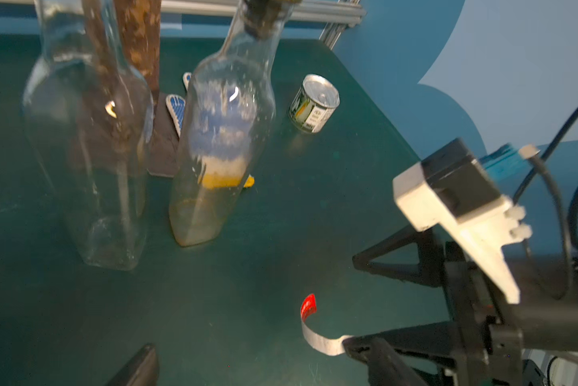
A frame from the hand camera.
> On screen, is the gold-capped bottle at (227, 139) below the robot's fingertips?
no
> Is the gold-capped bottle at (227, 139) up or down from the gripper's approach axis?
up
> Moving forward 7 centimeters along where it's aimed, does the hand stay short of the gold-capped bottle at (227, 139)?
yes
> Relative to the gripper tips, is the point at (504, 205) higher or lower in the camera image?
higher
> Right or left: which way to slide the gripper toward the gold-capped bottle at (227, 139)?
left
